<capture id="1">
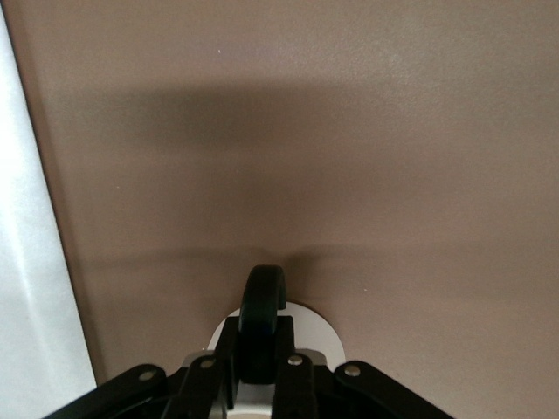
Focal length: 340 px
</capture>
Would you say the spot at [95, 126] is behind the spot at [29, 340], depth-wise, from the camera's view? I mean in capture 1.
No.

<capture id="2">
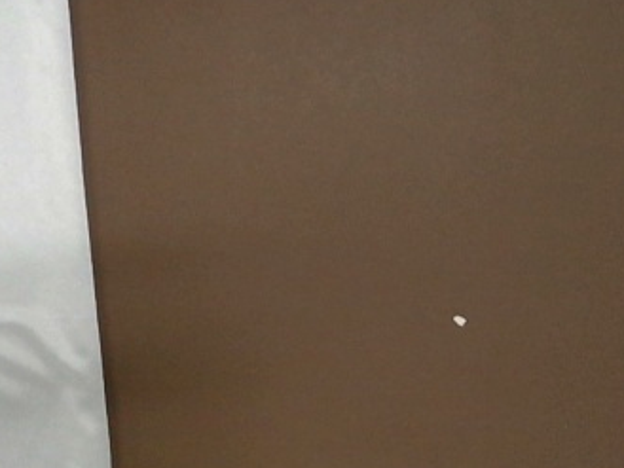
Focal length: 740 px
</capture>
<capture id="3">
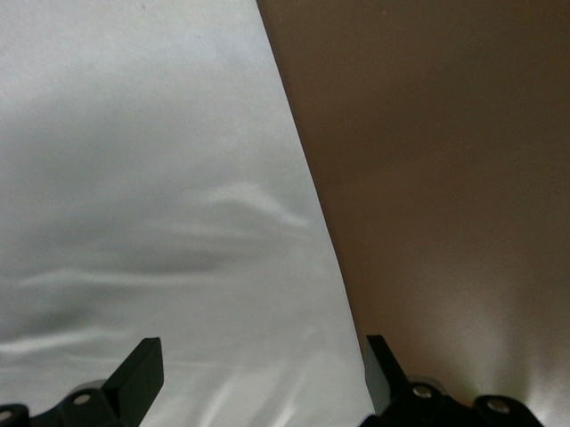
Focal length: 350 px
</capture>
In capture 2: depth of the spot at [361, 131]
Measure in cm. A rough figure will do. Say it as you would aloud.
Sixty centimetres.

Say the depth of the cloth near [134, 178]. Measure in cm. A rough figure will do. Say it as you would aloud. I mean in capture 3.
Twenty-four centimetres.

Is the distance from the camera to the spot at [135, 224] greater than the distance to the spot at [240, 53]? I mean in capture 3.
Yes.

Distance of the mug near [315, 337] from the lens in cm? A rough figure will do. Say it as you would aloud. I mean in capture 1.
Nineteen centimetres.

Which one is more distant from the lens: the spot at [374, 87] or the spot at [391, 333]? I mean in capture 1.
The spot at [391, 333].

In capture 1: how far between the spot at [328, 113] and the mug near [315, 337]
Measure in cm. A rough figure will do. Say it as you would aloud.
Twelve centimetres.

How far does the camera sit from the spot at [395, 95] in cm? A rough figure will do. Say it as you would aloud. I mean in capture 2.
Sixty centimetres.

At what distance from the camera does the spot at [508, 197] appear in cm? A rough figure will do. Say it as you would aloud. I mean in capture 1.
Eighteen centimetres.

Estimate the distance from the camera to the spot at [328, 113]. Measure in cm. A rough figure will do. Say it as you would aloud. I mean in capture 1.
Seventeen centimetres.

